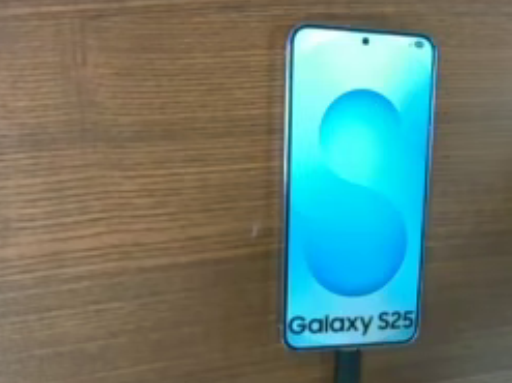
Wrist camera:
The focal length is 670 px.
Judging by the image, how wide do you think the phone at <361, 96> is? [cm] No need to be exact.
Maybe 7 cm.
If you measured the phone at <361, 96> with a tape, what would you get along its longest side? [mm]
About 144 mm.
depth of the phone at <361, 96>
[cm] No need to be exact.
Approximately 30 cm.
